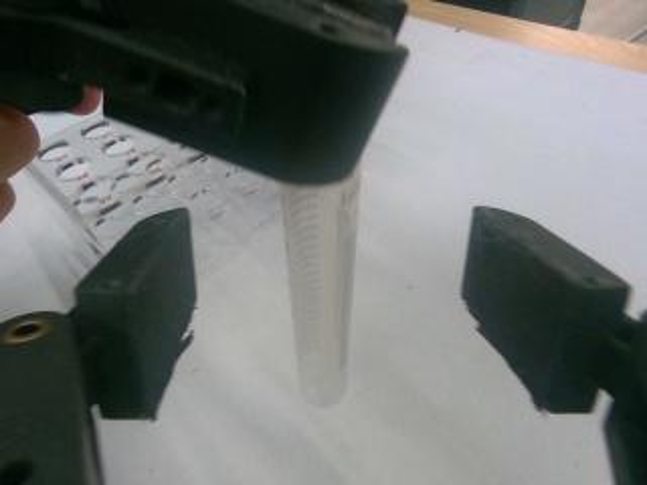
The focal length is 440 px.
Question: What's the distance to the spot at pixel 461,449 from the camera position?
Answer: About 17.1 cm.

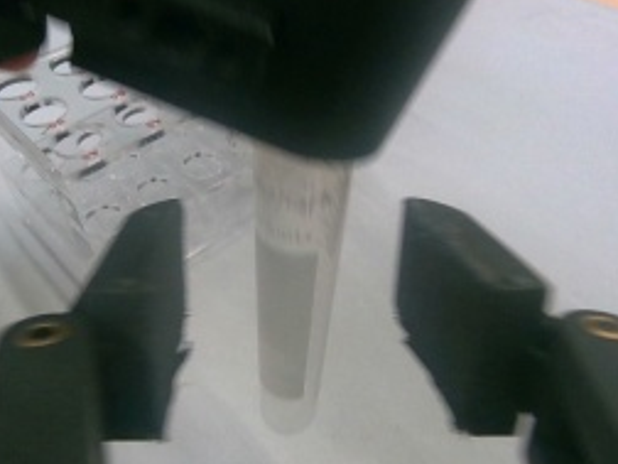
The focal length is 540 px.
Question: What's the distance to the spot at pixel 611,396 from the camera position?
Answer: About 6.4 cm.

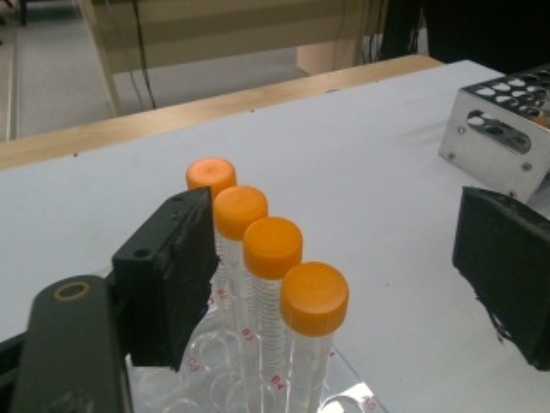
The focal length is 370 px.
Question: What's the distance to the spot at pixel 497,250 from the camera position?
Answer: About 8.4 cm.

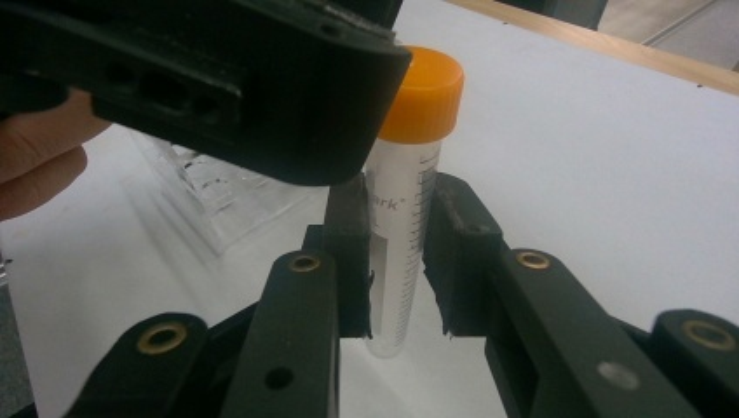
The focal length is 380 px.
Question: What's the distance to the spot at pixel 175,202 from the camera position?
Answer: About 24.7 cm.

